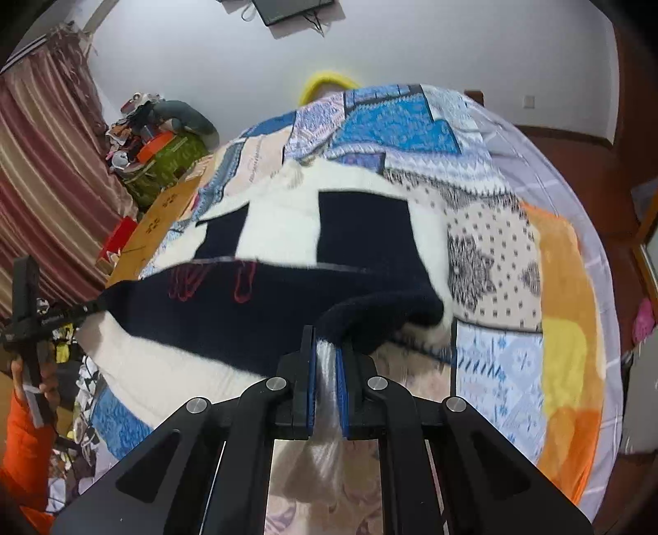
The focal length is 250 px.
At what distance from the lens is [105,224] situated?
1.31 metres

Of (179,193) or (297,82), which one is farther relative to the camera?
(297,82)

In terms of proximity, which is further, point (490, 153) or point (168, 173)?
point (168, 173)

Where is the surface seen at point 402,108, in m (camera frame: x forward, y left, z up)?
(0.512, -0.203, 0.409)

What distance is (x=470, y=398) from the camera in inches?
7.13

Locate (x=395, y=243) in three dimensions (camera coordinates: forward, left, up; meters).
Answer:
(0.233, -0.071, 0.028)

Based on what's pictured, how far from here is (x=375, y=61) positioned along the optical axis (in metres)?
1.03

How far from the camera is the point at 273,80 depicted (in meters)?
1.21

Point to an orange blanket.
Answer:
(571,329)

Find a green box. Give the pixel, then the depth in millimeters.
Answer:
(168, 164), 1339 millimeters

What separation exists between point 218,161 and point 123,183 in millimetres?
1438

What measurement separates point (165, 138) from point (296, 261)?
1.72 meters

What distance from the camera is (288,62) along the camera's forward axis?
1.10 m

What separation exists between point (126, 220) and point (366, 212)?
128.7 cm

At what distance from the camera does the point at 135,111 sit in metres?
1.12

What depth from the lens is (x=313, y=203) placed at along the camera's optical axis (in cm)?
29.2

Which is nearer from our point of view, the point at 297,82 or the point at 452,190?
the point at 452,190

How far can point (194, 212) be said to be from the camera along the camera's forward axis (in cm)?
64.1

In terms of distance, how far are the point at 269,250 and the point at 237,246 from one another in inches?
2.05
